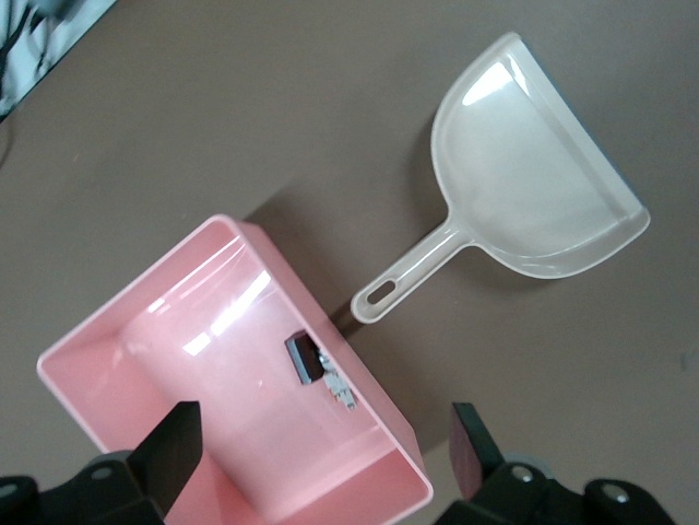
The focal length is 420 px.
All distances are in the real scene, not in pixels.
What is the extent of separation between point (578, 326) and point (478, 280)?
0.383 feet

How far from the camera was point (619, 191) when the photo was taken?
1.396 ft

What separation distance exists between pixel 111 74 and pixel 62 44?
61 millimetres

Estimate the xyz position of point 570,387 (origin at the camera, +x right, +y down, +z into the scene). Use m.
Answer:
(0.236, 0.131, 0.456)

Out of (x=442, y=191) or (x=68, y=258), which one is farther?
(x=68, y=258)

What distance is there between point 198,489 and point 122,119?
41.1 cm

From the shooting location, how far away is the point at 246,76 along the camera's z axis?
441mm

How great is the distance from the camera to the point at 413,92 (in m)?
0.432

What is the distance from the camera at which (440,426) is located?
47.1 cm

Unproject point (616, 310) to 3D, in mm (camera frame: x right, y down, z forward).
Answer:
(278, 45, 443)

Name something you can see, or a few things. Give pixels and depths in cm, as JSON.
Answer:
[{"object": "dark block", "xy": [303, 357], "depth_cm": 45.0}, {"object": "bin", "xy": [324, 461], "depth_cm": 48.6}]

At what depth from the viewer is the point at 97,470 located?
0.104 meters

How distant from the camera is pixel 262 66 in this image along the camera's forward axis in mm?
439

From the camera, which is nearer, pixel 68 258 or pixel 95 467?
pixel 95 467

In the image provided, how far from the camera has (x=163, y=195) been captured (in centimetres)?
46.3

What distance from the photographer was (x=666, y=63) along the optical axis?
0.411 metres

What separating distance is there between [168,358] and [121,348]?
58 mm

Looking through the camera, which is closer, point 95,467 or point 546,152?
point 95,467
